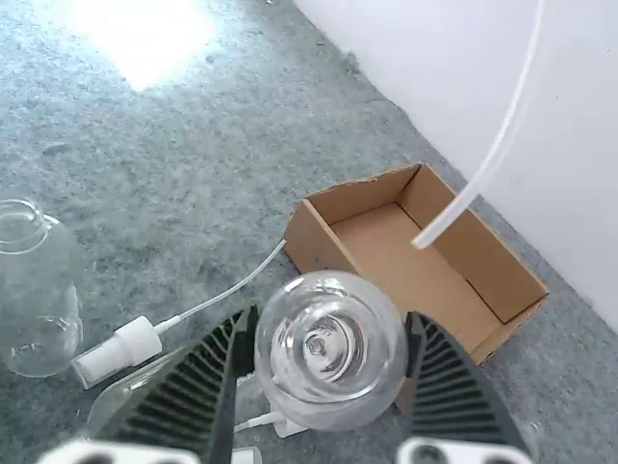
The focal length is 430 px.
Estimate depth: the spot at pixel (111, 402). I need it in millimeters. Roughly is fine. 247 mm.
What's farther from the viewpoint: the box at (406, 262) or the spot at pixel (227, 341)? The farther one is the box at (406, 262).
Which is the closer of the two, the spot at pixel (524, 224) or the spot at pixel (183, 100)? It's the spot at pixel (183, 100).
